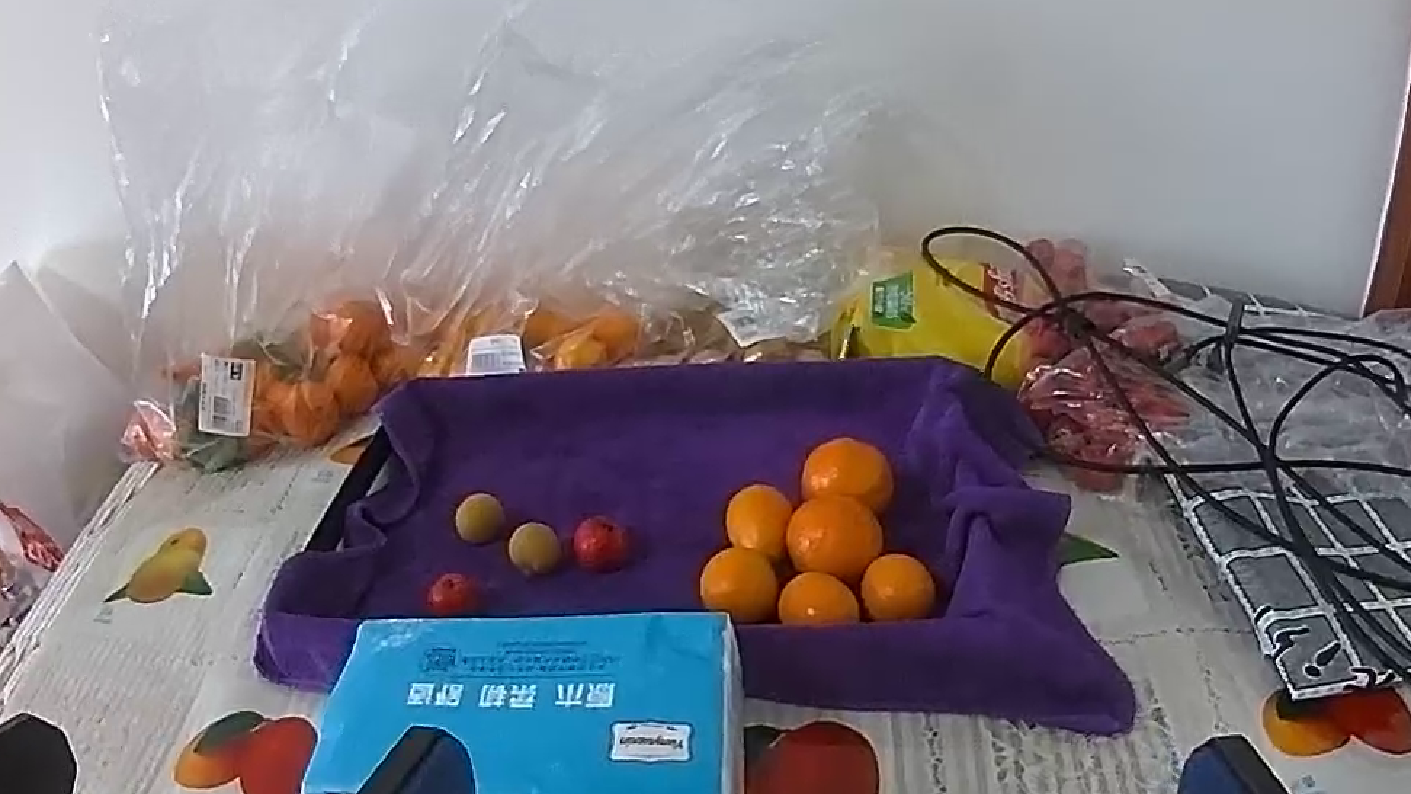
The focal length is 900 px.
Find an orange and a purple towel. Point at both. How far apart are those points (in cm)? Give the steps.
Orange: at (829, 534), depth ≈ 39.2 cm
Purple towel: at (651, 450), depth ≈ 49.7 cm
Gap in the image plane ≈ 10.7 cm
Depth gap = 49.7 - 39.2 = 10.5 cm
Distance = √(gap in the image plane² + depth gap²) = √(10.7² + 10.5²) = 15.0 cm
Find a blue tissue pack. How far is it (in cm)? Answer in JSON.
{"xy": [595, 732], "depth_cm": 28.2}
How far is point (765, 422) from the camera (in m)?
0.511
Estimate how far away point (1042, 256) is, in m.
0.564
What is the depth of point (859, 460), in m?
0.424
